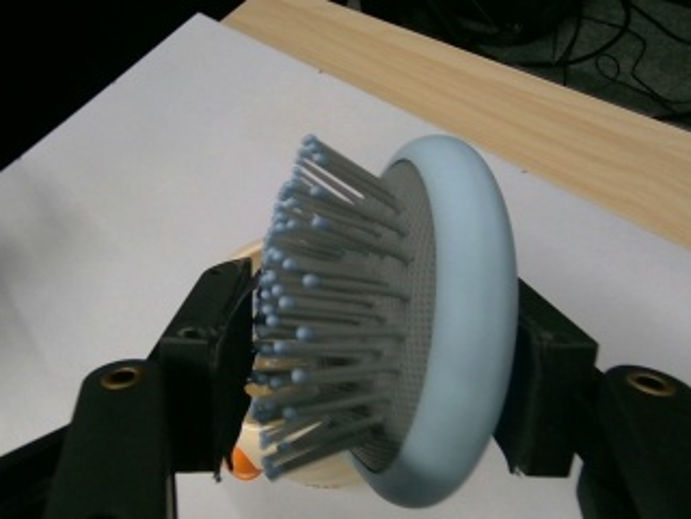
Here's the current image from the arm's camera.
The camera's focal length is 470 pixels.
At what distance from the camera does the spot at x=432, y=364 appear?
About 72 mm

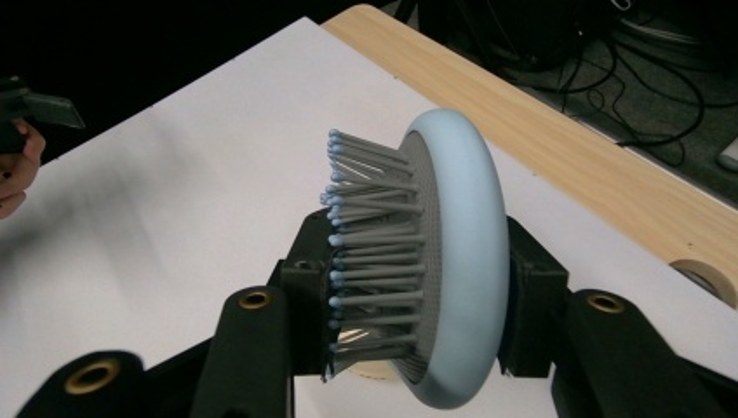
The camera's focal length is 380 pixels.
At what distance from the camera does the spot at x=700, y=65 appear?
About 1275 mm

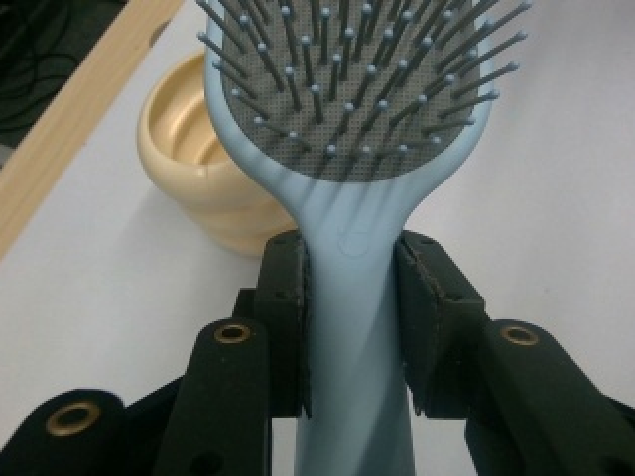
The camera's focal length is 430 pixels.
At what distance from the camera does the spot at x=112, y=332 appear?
About 293 mm

